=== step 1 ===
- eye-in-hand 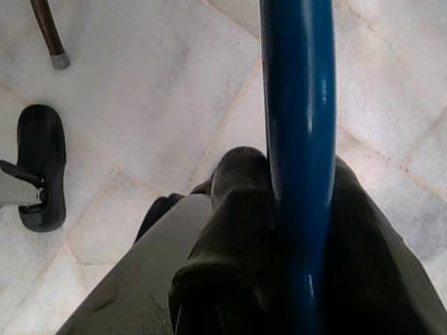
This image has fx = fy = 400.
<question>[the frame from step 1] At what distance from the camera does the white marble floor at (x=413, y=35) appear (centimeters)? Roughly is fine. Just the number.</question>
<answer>56</answer>
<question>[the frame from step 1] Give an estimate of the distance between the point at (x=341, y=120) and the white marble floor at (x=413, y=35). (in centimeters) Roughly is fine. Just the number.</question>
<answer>16</answer>
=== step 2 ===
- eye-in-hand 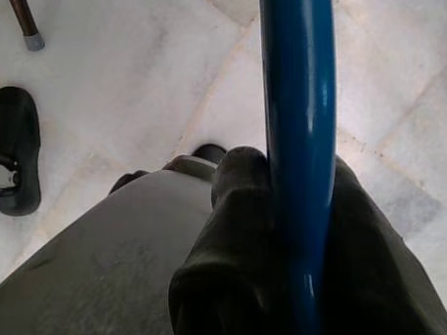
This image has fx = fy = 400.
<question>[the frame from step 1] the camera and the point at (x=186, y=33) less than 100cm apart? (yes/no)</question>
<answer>yes</answer>
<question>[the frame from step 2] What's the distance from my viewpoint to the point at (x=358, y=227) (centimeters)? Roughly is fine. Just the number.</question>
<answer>7</answer>
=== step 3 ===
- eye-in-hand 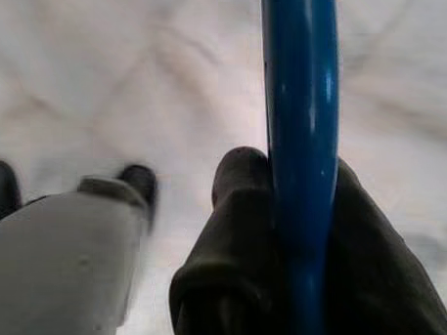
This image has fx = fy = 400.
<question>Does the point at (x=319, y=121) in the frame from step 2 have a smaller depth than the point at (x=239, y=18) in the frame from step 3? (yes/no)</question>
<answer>yes</answer>
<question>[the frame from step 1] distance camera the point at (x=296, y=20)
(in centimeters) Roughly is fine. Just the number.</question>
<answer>6</answer>
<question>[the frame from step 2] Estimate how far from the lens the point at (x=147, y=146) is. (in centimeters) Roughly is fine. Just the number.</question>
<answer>57</answer>
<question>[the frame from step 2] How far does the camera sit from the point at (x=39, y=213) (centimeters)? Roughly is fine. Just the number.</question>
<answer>58</answer>
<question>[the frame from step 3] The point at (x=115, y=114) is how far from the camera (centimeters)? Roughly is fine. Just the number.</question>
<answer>55</answer>
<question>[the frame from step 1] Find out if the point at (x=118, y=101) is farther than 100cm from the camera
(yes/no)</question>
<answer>no</answer>
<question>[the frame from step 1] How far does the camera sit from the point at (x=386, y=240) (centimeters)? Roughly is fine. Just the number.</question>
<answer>6</answer>
